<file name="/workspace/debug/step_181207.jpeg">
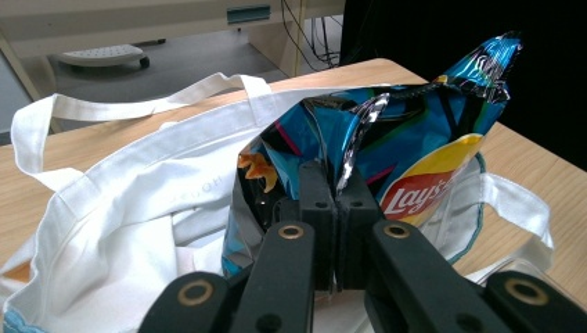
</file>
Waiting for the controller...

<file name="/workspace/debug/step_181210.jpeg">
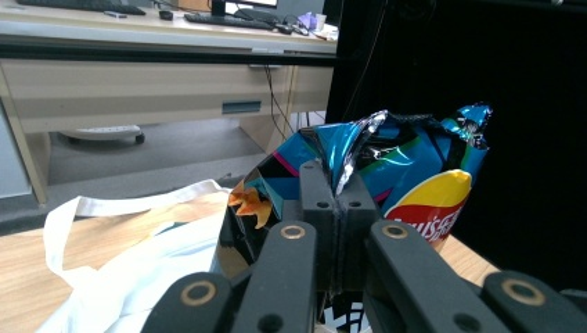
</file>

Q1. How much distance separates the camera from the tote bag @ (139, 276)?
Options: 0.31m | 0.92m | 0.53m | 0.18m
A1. 0.31m

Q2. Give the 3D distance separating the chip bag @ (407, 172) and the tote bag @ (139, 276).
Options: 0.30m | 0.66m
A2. 0.30m

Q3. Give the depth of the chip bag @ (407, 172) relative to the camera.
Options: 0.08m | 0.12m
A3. 0.12m

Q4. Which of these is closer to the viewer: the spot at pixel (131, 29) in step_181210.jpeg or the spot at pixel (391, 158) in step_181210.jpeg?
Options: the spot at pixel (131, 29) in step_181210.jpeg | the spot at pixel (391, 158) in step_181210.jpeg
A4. the spot at pixel (391, 158) in step_181210.jpeg

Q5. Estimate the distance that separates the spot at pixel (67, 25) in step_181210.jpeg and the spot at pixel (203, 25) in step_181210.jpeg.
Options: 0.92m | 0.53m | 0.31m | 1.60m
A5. 0.53m

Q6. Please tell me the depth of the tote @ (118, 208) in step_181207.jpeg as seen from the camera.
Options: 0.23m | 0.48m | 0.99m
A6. 0.23m

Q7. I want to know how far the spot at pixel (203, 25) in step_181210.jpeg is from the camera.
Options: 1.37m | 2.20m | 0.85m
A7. 1.37m

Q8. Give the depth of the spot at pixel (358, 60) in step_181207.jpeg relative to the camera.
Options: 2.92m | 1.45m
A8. 1.45m

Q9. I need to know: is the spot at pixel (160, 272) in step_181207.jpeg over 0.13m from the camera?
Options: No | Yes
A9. Yes

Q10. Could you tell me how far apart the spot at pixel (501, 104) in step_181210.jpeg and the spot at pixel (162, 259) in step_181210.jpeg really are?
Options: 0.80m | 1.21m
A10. 1.21m

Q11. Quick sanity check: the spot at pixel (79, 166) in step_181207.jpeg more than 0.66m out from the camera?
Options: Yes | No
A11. No

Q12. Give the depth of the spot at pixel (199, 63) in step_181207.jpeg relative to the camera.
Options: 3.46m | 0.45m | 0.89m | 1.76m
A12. 1.76m

